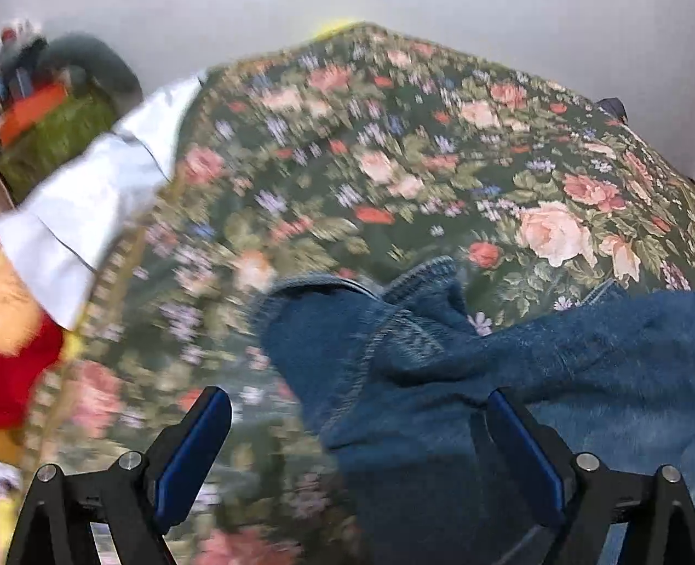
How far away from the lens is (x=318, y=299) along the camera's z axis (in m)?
0.170

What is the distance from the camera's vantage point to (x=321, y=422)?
0.511ft

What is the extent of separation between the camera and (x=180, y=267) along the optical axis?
10.07 inches

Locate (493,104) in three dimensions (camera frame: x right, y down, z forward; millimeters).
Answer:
(194, -243, 378)

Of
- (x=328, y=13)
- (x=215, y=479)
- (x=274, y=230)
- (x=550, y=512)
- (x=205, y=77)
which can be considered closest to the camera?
(x=550, y=512)

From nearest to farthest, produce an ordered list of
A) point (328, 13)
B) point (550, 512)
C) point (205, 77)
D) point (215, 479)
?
point (550, 512) < point (215, 479) < point (205, 77) < point (328, 13)

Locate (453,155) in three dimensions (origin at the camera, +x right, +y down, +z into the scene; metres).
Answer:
(0.108, -0.131, 0.316)

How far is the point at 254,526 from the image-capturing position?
0.158 metres

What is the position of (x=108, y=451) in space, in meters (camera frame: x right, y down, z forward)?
(-0.160, 0.109, 0.160)

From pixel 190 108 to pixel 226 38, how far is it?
2.765ft

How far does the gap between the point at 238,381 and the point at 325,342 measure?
76mm

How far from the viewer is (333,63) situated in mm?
396

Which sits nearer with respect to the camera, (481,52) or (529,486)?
(529,486)

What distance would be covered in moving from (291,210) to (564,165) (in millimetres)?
251

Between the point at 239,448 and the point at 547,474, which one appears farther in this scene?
the point at 239,448

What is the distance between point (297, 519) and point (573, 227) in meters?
0.254

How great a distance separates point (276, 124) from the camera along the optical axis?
1.130 feet

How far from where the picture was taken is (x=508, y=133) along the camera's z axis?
351 mm

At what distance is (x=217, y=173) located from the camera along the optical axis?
0.308 meters

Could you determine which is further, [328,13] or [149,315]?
[328,13]

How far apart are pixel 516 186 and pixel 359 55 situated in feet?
1.038

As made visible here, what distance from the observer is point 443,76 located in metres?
0.393

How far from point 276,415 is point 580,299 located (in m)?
0.199
